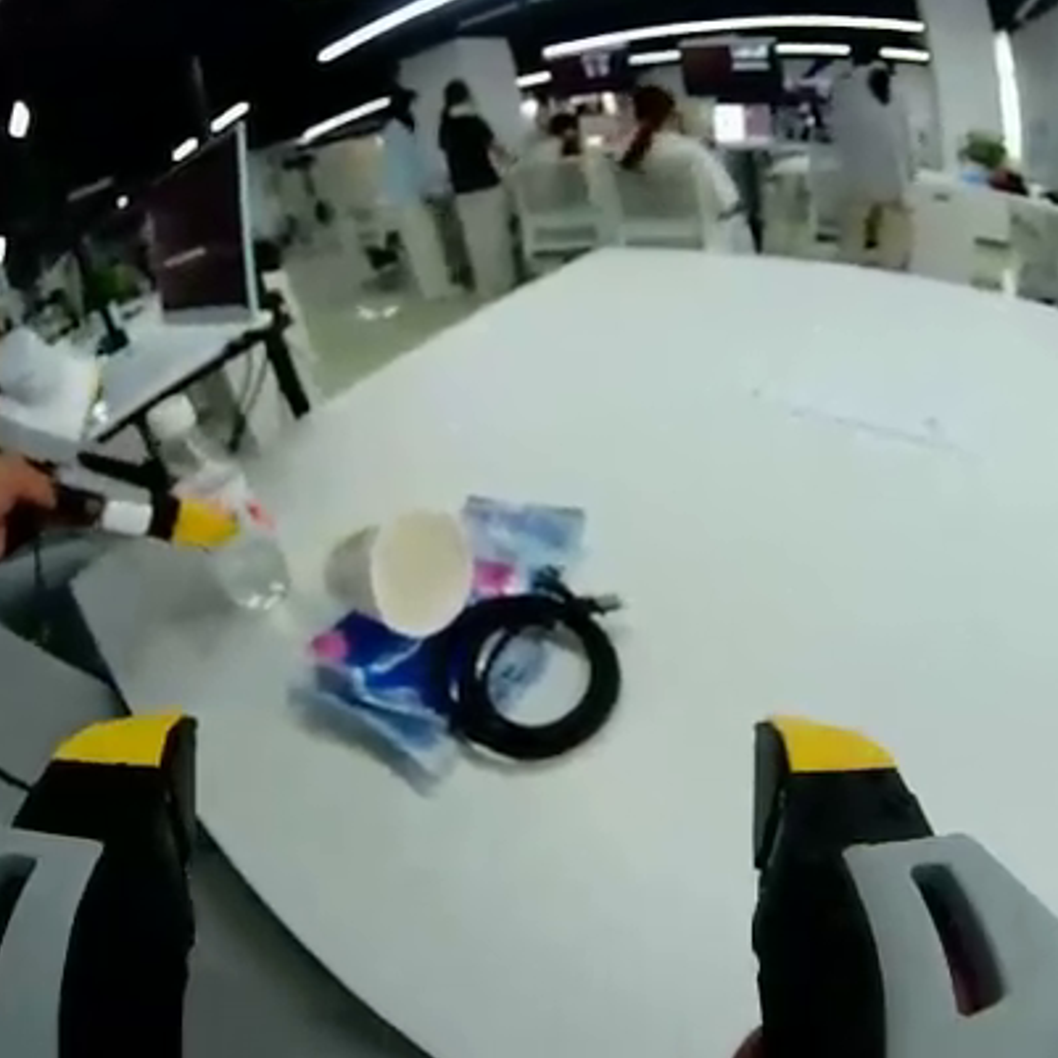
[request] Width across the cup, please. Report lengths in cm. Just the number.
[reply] 6.2
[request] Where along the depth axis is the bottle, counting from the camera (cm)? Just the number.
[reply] 39.0
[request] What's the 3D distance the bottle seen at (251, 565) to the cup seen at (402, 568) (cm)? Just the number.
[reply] 15.4
